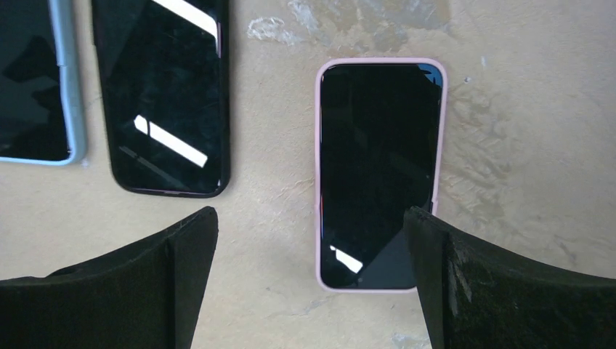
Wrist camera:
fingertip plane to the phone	4.6 centimeters
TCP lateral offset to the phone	4.0 centimeters to the right
